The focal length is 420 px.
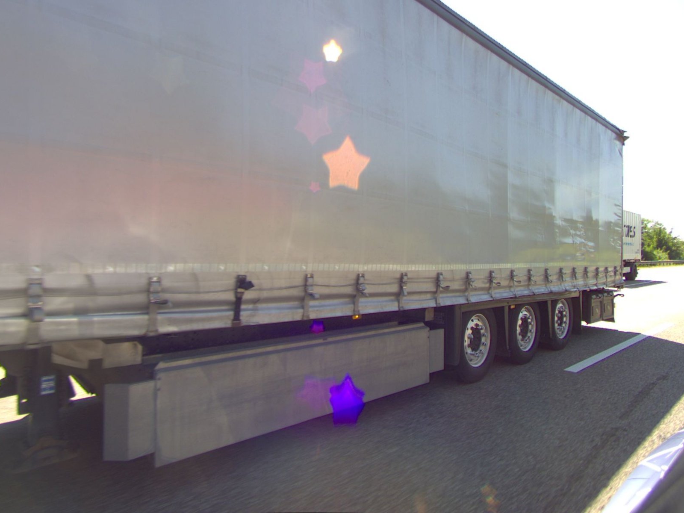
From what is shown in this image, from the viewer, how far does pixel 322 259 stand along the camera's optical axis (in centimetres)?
303

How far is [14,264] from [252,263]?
123 centimetres

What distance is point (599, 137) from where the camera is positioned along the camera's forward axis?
7.71 metres

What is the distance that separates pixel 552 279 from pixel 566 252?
0.67 metres

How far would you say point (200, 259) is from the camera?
2.43 meters

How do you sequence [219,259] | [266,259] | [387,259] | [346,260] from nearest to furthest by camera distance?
[219,259] < [266,259] < [346,260] < [387,259]

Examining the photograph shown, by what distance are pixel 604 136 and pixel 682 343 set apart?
3557 millimetres

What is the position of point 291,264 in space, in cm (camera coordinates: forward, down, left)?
(284, 5, 34)

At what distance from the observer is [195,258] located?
242cm

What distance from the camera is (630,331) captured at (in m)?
8.39

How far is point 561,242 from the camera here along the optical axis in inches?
255

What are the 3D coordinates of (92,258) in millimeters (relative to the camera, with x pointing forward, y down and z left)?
(2010, 10, 1227)

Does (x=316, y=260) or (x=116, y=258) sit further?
(x=316, y=260)

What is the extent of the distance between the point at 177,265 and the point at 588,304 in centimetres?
776

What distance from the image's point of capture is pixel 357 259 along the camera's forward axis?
130 inches

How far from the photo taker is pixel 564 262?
22.2 feet

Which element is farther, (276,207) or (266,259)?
(276,207)

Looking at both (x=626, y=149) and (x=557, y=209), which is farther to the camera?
(x=626, y=149)

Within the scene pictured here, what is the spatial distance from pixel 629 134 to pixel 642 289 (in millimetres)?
11438

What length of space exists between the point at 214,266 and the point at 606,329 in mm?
8428

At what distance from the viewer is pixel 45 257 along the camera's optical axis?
6.25ft

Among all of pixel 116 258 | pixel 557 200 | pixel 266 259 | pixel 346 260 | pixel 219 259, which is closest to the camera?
pixel 116 258

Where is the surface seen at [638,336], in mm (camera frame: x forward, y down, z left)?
(7895, 1353, -5223)
